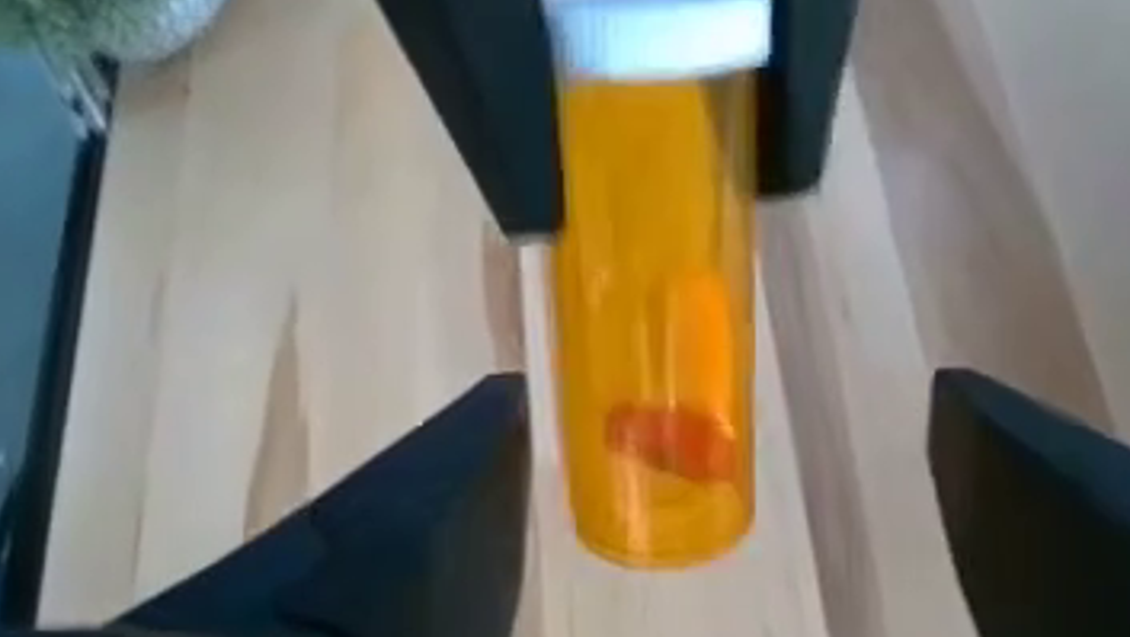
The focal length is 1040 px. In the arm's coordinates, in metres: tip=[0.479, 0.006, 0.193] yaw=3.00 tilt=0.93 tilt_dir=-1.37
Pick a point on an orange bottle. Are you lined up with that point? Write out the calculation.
Orange bottle: at (661, 312)
Spot straight below the gripper: (747, 411)
Offset right in the picture: about -0.002 m
Offset up in the picture: about 0.004 m
Picture right, in the arm's axes = (cos(yaw), sin(yaw)) = (cos(3.00), sin(3.00)) = (-0.990, 0.141)
Picture up, in the arm's axes = (-sin(yaw), cos(yaw)) = (-0.141, -0.990)
Move = offset right * picture right + offset up * picture up = -0.002 * (-0.990, 0.141) + 0.004 * (-0.141, -0.990) = (0.001, -0.004) m
Target = tip + move = (0.479, 0.006) + (0.001, -0.004) = (0.480, 0.002) m
Length of the move = sqrt(0.001^2 + (-0.004)^2) = 0.004 m
Lined up (within 0.02 m)? 0.004 < 0.02, so yes
